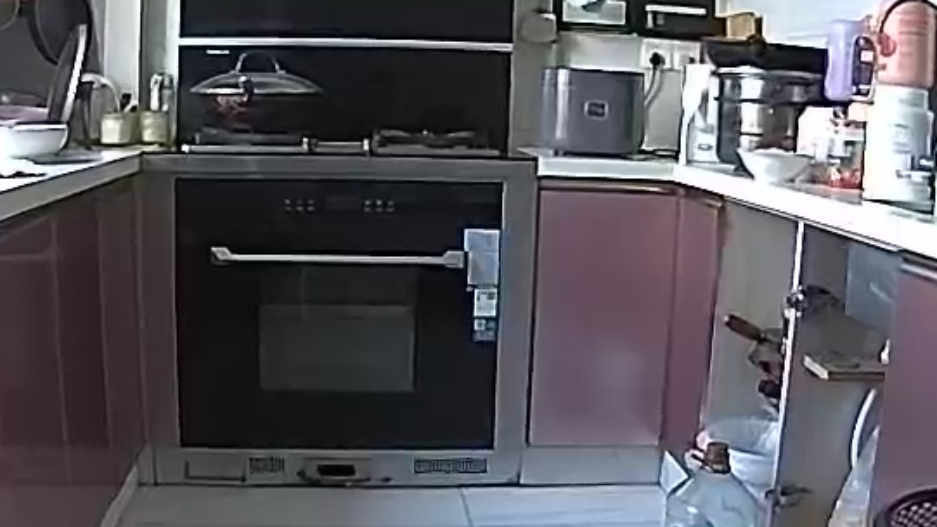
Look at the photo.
the oven @ (347, 309) or the bottle @ (712, 520) in front - The bottle
the oven @ (347, 309) width across - 0.82 meters
